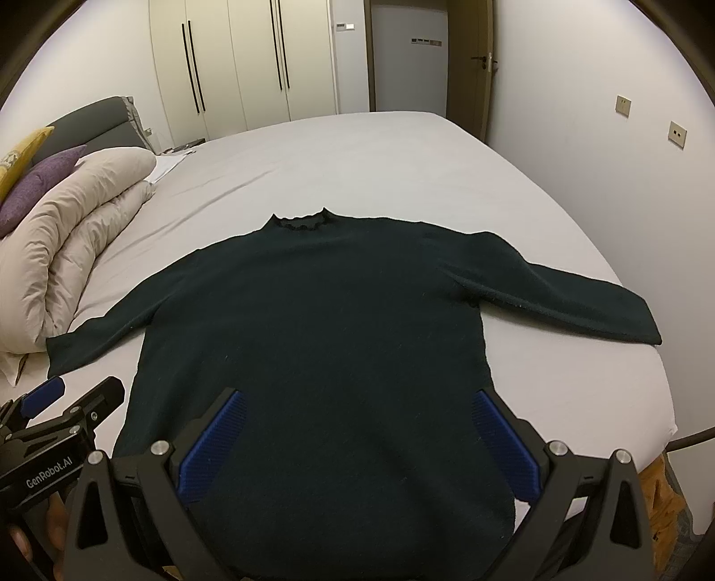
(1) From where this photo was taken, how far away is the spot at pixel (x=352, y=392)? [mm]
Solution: 257 mm
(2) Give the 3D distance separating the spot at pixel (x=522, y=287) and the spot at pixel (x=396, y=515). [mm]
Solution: 299 mm
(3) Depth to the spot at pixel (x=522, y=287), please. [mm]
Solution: 308 mm
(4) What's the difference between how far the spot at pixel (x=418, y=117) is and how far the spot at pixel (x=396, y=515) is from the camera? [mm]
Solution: 965 mm
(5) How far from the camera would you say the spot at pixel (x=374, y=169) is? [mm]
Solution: 646 mm
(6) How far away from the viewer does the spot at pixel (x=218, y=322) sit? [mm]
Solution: 331 mm
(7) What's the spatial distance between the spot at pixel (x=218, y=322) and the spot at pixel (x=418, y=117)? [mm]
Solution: 1377 mm
